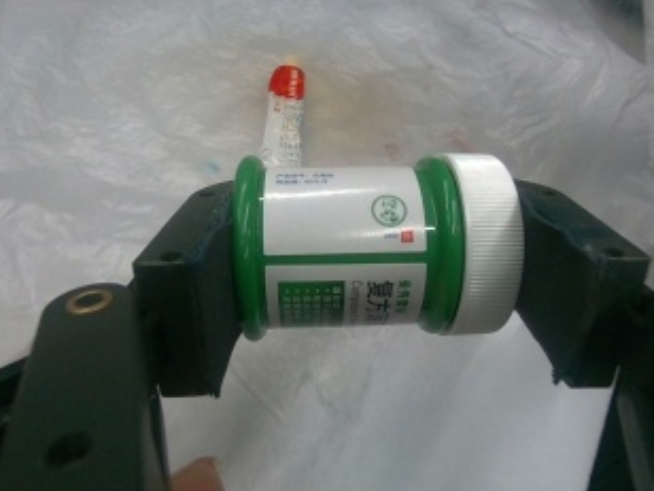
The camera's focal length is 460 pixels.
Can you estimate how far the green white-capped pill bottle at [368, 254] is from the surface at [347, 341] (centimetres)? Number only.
12.7
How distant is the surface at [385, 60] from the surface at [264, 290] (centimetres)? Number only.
29.4
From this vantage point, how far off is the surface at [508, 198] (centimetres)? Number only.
8.2
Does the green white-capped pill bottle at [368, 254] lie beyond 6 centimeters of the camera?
Yes.
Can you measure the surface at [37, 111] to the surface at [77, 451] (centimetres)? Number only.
28.5
